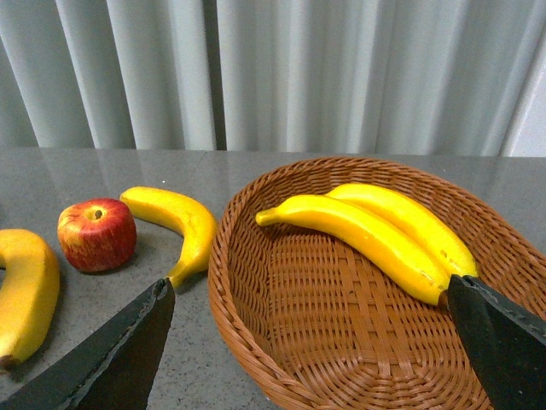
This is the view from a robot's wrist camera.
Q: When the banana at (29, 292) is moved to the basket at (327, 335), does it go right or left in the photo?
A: right
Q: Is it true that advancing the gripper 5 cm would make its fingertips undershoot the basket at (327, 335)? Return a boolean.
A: true
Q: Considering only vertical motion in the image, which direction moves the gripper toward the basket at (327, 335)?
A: down
